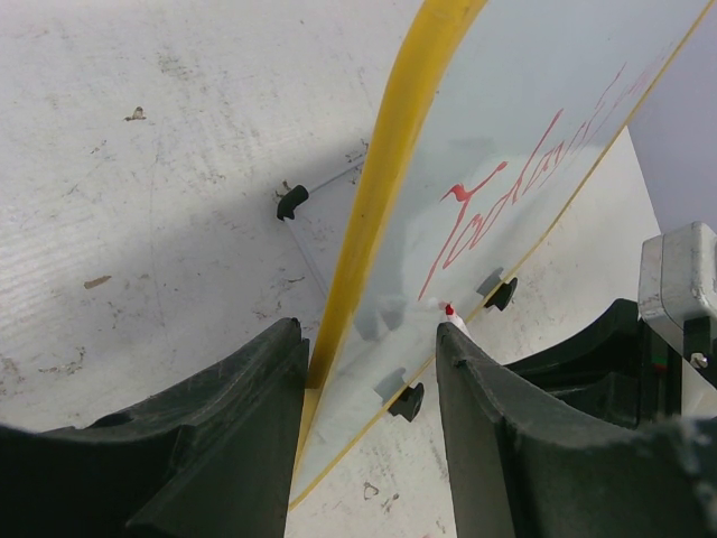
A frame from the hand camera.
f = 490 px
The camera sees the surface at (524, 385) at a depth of 90 millimeters.
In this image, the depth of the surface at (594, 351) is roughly 234 millimeters.
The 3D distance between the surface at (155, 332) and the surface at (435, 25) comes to 229 millimeters.
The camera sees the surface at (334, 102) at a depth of 356 millimeters.
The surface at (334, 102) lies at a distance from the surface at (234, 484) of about 316 millimeters.
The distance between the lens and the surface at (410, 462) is 352 millimeters.
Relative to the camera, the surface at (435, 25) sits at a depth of 79 millimeters.
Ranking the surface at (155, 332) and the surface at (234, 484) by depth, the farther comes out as the surface at (155, 332).
